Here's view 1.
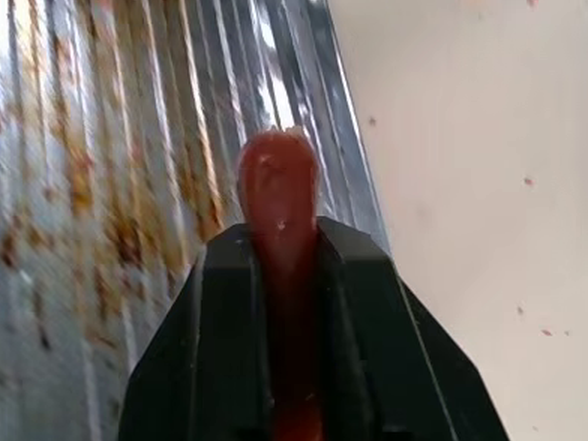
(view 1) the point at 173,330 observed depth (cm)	6.9
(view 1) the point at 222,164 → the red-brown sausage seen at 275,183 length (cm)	9.7
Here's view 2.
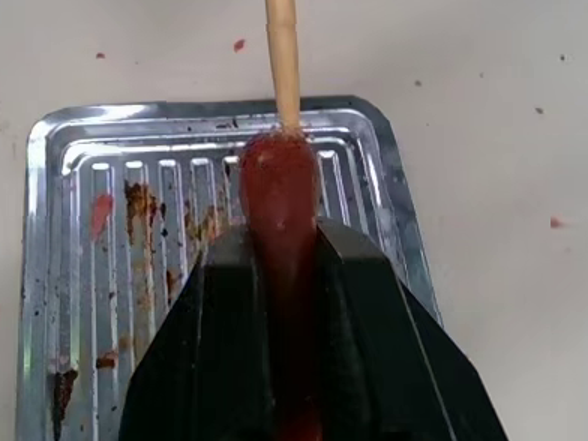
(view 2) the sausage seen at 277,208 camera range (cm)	8.4
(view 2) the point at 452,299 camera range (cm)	21.5
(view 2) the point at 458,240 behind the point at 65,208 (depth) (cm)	3.0
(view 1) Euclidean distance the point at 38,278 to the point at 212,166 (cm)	5.9
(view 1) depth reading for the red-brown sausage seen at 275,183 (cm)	8.3
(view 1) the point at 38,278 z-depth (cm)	15.8
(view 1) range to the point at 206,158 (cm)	17.7
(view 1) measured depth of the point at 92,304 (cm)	15.9
